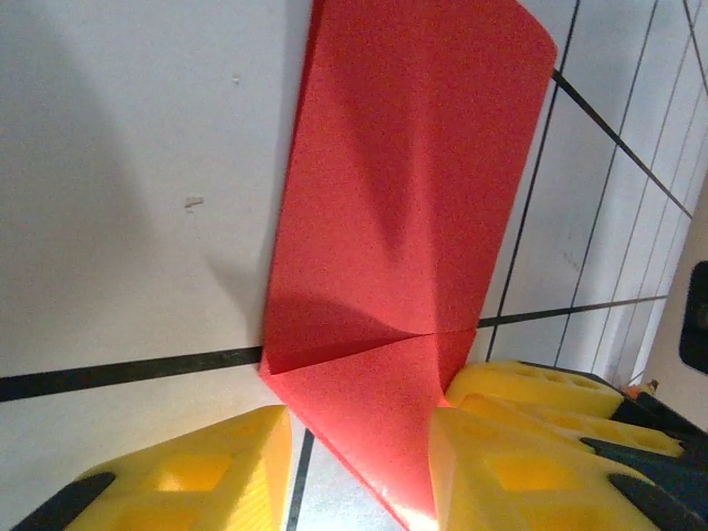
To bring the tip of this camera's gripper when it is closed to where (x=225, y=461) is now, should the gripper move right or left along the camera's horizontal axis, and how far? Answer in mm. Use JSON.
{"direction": "left", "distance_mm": 22}

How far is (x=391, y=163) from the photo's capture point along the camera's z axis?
112 millimetres

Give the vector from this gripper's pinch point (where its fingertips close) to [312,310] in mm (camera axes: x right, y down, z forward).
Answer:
(-11, -24, 11)

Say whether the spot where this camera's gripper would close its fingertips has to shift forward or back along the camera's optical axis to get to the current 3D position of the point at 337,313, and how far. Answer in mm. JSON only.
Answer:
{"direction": "forward", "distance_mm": 18}

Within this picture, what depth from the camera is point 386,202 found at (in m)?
0.114

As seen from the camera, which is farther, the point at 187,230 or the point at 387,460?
the point at 387,460

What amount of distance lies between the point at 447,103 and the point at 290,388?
0.088 m

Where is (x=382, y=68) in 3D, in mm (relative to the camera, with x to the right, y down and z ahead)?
(7, -47, 102)

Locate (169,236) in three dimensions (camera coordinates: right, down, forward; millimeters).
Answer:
(-32, -6, 76)

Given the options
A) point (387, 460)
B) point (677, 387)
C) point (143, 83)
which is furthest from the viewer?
point (677, 387)

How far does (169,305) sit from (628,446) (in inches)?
5.11

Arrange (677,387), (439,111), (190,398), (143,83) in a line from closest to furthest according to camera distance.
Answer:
(143,83) → (190,398) → (439,111) → (677,387)

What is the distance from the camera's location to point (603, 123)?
0.220 metres

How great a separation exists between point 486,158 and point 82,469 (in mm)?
135

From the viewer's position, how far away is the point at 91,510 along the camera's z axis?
2.21 inches

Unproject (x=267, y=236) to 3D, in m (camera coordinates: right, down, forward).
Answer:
(-0.018, -0.007, 0.091)

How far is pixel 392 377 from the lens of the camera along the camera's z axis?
0.136 m

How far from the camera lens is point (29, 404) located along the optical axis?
0.067m

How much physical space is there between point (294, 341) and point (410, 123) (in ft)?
0.205

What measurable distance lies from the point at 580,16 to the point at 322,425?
0.180m

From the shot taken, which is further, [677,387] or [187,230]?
[677,387]

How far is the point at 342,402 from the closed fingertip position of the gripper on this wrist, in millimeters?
28

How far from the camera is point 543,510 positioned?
58 millimetres

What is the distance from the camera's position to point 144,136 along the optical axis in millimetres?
69

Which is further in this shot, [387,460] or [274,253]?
[387,460]

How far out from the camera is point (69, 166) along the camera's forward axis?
63mm

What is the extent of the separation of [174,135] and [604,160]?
23.6cm
